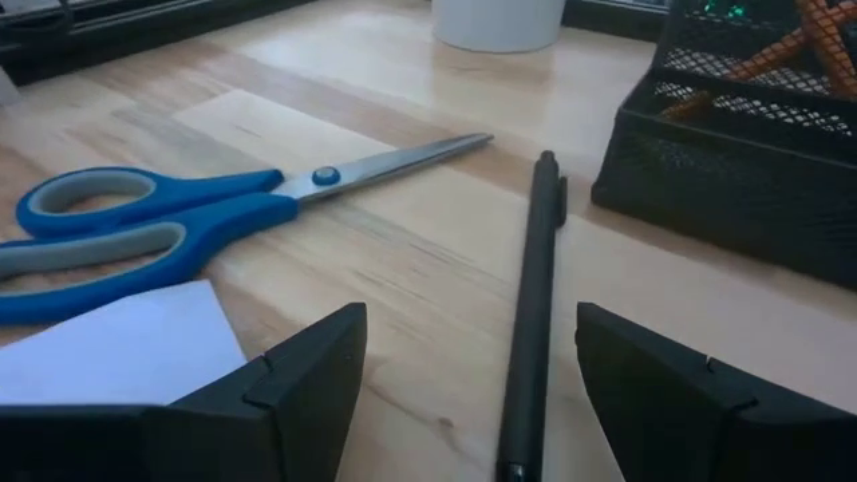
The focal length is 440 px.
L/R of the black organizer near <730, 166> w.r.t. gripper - right
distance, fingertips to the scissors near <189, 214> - 106 mm
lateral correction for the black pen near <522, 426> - right
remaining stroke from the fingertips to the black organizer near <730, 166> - 41 mm
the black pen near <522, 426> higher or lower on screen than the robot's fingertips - lower
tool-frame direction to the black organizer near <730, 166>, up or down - up
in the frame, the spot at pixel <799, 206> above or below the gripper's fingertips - above
